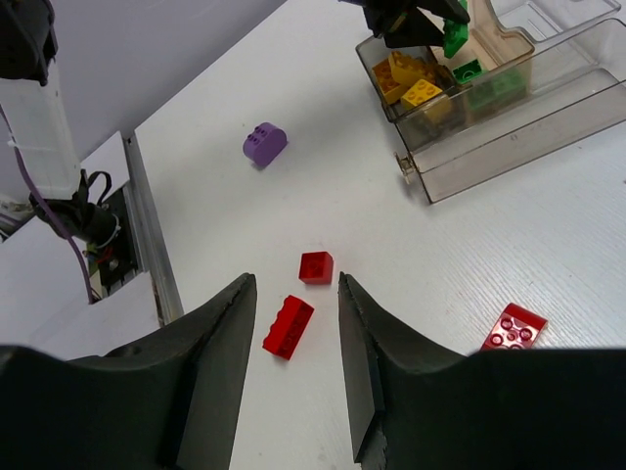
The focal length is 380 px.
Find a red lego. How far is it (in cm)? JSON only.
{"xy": [294, 315], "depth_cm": 41.2}
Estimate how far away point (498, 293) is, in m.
0.36
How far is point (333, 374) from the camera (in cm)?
39.5
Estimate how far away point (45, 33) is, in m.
0.40
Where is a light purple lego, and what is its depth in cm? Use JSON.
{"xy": [266, 142], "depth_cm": 56.3}
